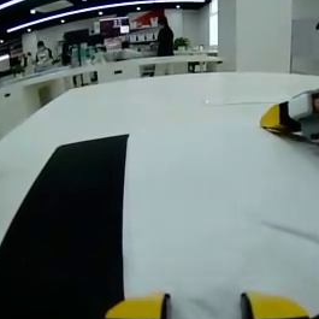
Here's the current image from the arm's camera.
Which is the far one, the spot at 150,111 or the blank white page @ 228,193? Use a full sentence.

Comparing how far the spot at 150,111 and the blank white page @ 228,193 are from the camera, the farther is the spot at 150,111.

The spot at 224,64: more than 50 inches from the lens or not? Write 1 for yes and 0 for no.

1

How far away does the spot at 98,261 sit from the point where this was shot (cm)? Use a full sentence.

The estimated depth of the spot at 98,261 from the camera is 15.1 centimeters.

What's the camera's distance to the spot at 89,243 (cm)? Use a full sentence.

In this image, the depth of the spot at 89,243 is roughly 16.7 centimeters.

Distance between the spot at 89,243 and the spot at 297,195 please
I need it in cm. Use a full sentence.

As the crow flies, the spot at 89,243 to the spot at 297,195 is 16.2 centimeters.

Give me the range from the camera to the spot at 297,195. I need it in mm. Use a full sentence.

The spot at 297,195 appears at a camera distance of 176 millimeters.

